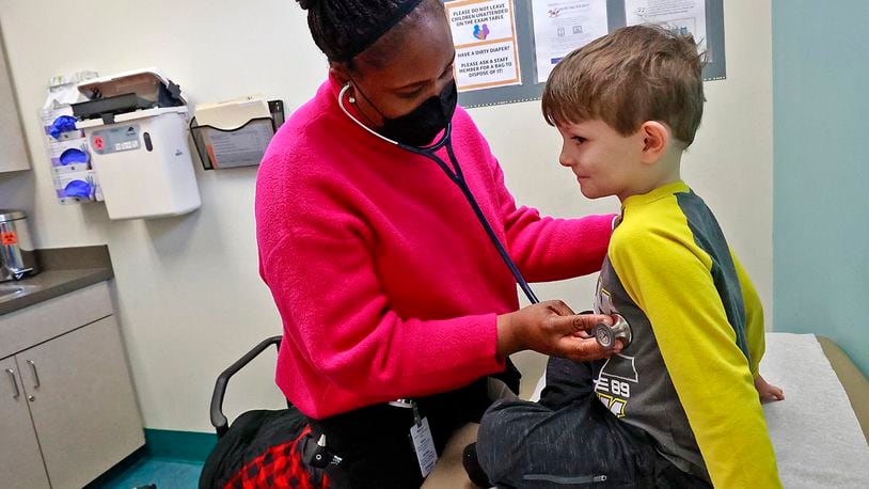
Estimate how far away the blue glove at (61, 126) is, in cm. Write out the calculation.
Edge pixels: (46, 132), (77, 119)
Physical span ≈ 12.3 cm
Span in pixels = √((77 − 46)² + (132 − 119)²) = 34 px
Focal length ≈ 570 px
Depth = focal length × physical span / span in pixels = 570 × 12.3 / 34 = 206.2 cm
